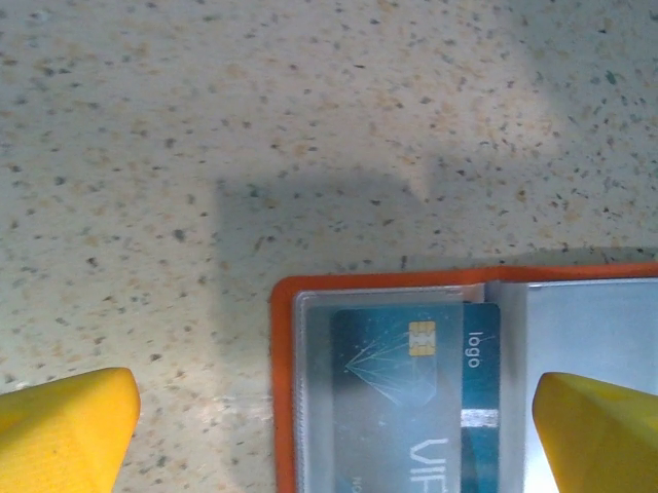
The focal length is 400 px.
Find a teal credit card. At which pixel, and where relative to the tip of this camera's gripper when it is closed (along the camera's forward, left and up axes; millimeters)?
[411,395], offset (33, -25, -13)

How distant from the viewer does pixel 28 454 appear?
6.3 centimetres

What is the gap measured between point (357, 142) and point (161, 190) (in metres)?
0.064

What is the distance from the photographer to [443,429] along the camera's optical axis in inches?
5.08

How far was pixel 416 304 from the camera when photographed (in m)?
0.126

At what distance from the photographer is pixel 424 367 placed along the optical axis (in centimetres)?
12.6

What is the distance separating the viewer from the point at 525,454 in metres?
0.132

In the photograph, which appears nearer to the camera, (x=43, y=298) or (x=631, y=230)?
(x=43, y=298)

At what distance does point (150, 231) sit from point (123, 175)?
19mm

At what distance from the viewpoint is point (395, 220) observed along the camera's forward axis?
133mm

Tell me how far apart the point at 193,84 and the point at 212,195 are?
35 millimetres

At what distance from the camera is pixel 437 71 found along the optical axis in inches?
5.18

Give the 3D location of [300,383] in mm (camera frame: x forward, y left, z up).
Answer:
(131, 9, -45)

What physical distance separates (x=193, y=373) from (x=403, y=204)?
0.088 metres

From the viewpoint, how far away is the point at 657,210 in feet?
0.472

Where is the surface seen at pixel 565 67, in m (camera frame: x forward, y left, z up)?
(0.136, -0.082, 0.062)

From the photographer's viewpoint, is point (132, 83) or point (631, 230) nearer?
point (132, 83)
